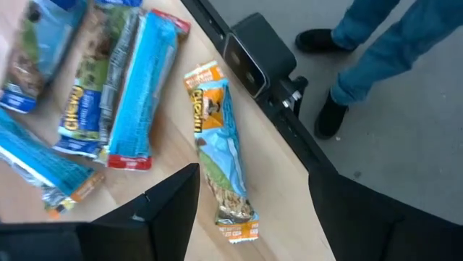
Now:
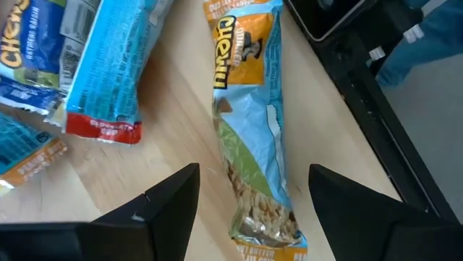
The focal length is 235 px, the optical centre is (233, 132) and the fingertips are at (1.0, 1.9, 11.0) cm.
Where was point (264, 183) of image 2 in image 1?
[229, 184]
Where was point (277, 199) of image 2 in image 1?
[237, 193]
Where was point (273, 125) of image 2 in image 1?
[232, 149]
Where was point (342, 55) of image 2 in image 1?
[272, 103]
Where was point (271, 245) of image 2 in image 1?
[239, 222]
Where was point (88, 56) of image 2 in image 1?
[119, 120]
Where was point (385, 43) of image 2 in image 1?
[286, 98]
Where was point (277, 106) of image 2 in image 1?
[234, 137]
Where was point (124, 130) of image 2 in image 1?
[141, 162]
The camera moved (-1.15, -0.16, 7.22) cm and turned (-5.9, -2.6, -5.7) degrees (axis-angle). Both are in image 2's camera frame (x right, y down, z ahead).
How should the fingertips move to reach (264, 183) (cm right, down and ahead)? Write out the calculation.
Match in image 1: (229, 184)
Lens distortion: small
Corrected for the turn = (229, 184) rotated by (5.9, 2.6, 5.7) degrees = (236, 159)
Parallax in x = 236 - 264 = -28 px
Pixels from centre = 236 - 233 = 3 px
Depth = (focal length * move right - pixels from centre * move ahead) / parallax = (235 * (-1.15) - 3 * 7.22) / (-28) = (-270.25 - 21.66) / (-28) = -291.91 / (-28) = 10.4 cm
Right of the camera = (x - centre x) * depth / focal length = (264 - 233) * 10.4 / 235 = 1.4 cm
Down from the camera = (y - centre y) * depth / focal length = (183 - 132) * 10.4 / 235 = 2.3 cm
From the fingertips = (right, down, depth) - fingertips = (1.4, 2.3, 10.4) - (1.0, 1.9, 11.0) = (0.4, 0.4, -0.6) cm
If I closed now, would that point be between the fingertips? yes
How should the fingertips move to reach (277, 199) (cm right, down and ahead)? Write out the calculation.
Match in image 1: (237, 193)
Lens distortion: small
Corrected for the turn = (237, 193) rotated by (5.9, 2.6, 5.7) degrees = (243, 168)
Parallax in x = 243 - 277 = -34 px
Pixels from centre = 243 - 233 = 10 px
Depth = (focal length * move right - pixels from centre * move ahead) / parallax = (235 * (-1.15) - 10 * 7.22) / (-34) = (-270.25 - 72.2) / (-34) = -342.45 / (-34) = 10.1 cm
Right of the camera = (x - centre x) * depth / focal length = (277 - 233) * 10.1 / 235 = 1.9 cm
Down from the camera = (y - centre y) * depth / focal length = (199 - 132) * 10.1 / 235 = 2.9 cm
From the fingertips = (right, down, depth) - fingertips = (1.9, 2.9, 10.1) - (1.0, 1.9, 11.0) = (0.9, 1.0, -0.9) cm
If I closed now, would that point be between the fingertips? yes
